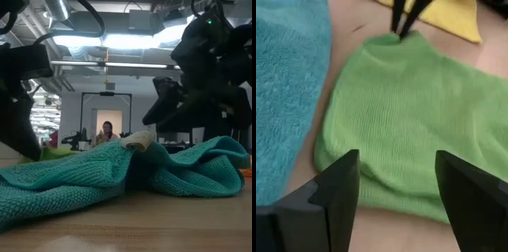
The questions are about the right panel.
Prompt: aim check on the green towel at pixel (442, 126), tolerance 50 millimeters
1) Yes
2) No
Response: 2) No

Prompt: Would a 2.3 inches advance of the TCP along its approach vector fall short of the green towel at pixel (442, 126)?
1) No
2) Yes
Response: 2) Yes

